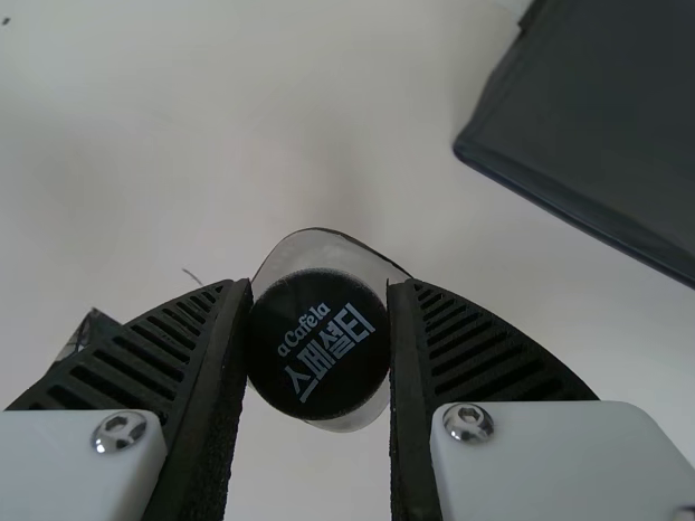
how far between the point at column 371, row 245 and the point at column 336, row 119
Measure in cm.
10.3 cm
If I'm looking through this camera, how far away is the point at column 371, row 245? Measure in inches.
12.9 in
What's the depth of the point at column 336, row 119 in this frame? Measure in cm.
34.1 cm
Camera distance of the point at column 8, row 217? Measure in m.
0.324 m
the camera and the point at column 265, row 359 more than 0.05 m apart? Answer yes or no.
yes
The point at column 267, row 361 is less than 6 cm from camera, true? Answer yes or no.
no
